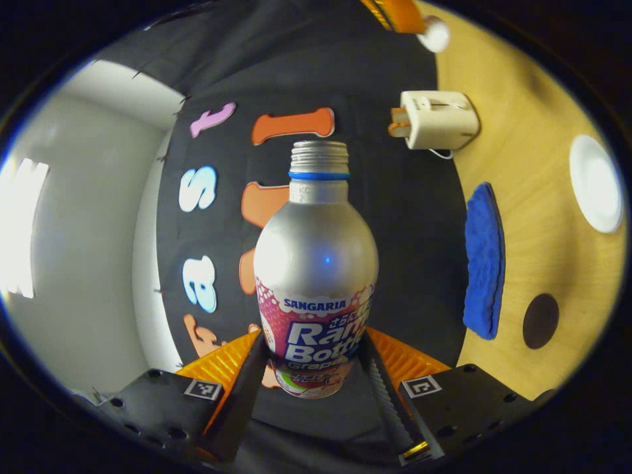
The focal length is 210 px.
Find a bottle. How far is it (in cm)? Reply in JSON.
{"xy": [315, 264], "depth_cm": 7.6}
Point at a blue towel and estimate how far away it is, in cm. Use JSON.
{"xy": [484, 232], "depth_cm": 30.4}
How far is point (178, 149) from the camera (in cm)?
79.6
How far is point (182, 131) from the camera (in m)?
0.782
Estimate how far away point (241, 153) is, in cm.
64.6
